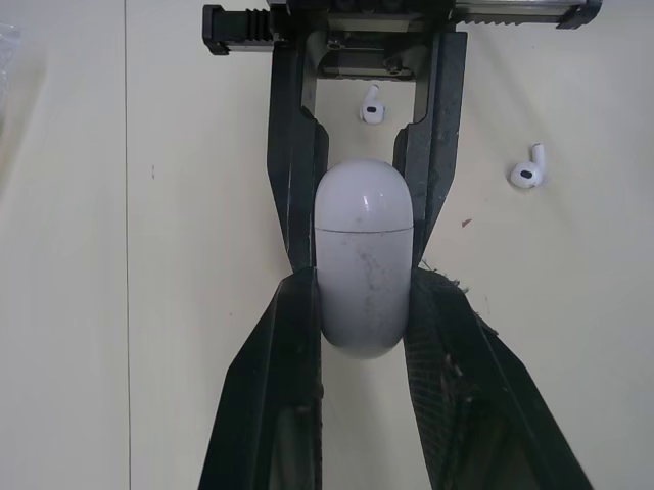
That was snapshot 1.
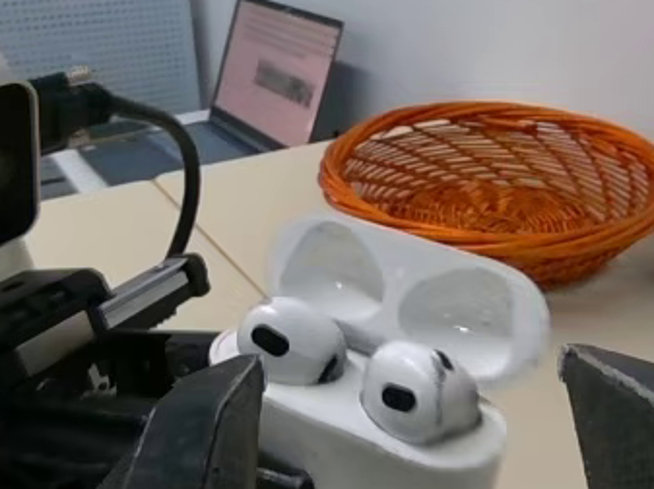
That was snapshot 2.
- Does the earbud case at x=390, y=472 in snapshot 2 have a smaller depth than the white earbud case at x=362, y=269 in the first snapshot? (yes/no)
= No
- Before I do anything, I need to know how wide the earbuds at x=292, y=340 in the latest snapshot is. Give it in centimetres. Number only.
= 2.1
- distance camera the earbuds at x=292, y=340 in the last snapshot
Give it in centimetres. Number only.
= 14.4
